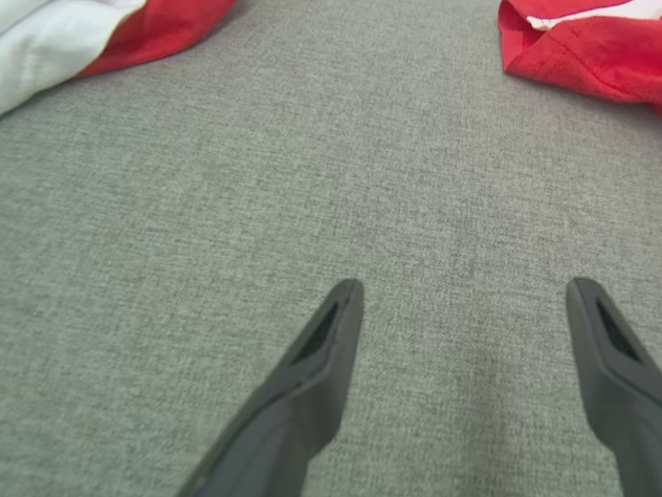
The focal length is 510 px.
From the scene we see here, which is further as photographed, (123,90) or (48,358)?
(123,90)

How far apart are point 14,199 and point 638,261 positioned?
18.9 centimetres

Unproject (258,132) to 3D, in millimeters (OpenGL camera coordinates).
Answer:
(-24, 39, -187)

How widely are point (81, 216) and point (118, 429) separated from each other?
0.066m

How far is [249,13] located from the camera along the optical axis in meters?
0.249

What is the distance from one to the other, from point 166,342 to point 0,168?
82 millimetres

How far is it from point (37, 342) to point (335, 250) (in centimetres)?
7.6

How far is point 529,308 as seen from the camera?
13.8cm

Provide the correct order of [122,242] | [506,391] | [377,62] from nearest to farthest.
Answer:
[506,391]
[122,242]
[377,62]

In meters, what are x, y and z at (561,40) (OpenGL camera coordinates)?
(0.098, 0.091, -0.207)

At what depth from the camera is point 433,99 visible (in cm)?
20.5

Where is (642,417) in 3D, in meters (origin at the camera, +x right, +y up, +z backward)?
(0.044, -0.024, -0.063)

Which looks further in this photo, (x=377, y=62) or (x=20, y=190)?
(x=377, y=62)

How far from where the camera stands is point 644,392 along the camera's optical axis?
65mm

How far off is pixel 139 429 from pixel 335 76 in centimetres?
14.9

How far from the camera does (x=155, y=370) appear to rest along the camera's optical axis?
13.2 centimetres

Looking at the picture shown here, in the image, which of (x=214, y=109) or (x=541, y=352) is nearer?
(x=541, y=352)

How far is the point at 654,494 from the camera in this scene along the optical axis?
0.056m

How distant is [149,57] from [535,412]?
0.187m

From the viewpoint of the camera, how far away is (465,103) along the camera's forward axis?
205 millimetres

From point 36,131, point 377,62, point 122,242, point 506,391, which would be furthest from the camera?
point 377,62

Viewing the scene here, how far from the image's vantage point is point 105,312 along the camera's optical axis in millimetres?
142

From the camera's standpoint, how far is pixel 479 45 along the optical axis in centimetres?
24.6
